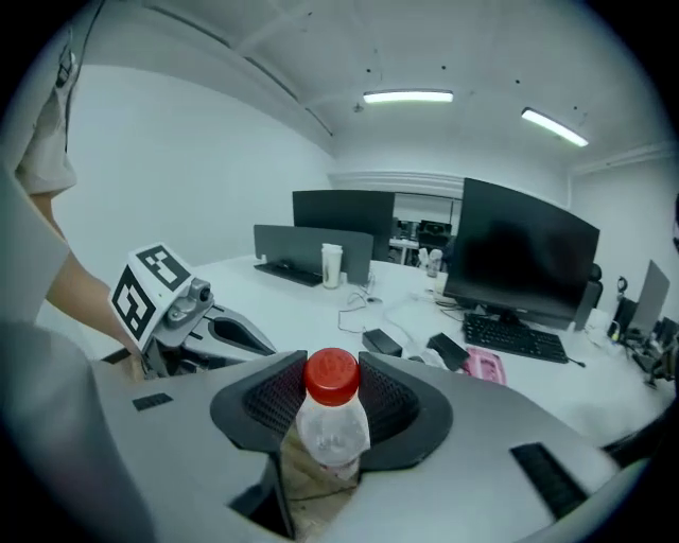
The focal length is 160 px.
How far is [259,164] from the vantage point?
5.431ft

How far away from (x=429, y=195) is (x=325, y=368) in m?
3.78

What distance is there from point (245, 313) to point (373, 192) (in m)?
0.76

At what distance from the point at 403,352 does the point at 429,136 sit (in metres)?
3.69

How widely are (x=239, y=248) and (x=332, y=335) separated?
1741 mm

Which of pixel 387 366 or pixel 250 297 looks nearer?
pixel 387 366

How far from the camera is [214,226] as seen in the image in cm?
137.5

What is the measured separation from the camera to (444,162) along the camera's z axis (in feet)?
7.51

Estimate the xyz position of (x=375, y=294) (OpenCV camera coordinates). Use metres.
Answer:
(0.165, 0.096, 0.691)

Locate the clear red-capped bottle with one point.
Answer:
[331, 424]

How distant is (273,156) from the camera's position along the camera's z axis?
179.1 centimetres

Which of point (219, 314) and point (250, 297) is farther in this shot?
point (250, 297)

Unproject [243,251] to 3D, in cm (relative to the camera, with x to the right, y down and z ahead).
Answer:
(-111.6, -24.7, 173.7)

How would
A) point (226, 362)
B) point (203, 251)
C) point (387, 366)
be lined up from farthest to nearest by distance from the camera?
point (203, 251), point (226, 362), point (387, 366)

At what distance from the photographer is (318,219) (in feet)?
2.92

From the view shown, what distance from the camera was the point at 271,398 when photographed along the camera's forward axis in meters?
0.07

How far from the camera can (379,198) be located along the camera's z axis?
73.2 cm

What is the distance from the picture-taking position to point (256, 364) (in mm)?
77
